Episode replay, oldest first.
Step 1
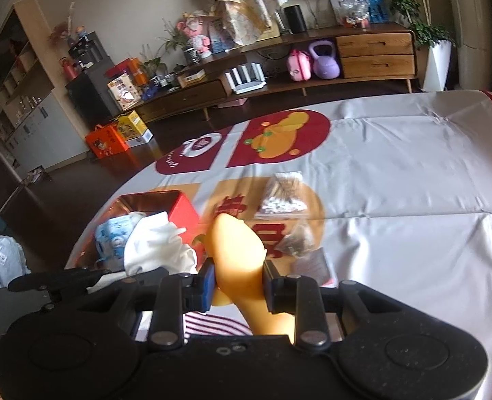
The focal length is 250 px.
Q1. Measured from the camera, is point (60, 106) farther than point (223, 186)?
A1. Yes.

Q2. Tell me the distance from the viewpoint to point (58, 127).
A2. 2.43m.

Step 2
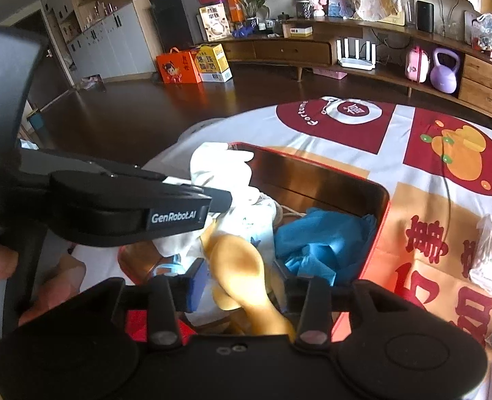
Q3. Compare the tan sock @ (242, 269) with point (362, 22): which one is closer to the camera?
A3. Closer: the tan sock @ (242, 269)

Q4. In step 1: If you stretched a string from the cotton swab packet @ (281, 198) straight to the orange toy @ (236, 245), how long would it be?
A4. Best guess: 0.25m.

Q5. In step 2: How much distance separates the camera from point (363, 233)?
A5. Roughly 0.19m.

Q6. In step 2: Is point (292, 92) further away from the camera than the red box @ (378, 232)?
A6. Yes.

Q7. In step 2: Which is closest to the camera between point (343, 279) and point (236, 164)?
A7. Point (343, 279), by the look of it.

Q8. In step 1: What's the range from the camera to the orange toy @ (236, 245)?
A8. Looks like 0.14m.

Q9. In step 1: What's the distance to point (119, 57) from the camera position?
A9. That's 2.00m.

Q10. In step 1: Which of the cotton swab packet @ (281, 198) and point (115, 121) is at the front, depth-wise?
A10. That would be the cotton swab packet @ (281, 198).

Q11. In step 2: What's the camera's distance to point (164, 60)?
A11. Point (164, 60) sits about 2.02m away.

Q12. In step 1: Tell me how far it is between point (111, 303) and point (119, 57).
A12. Around 2.69m.

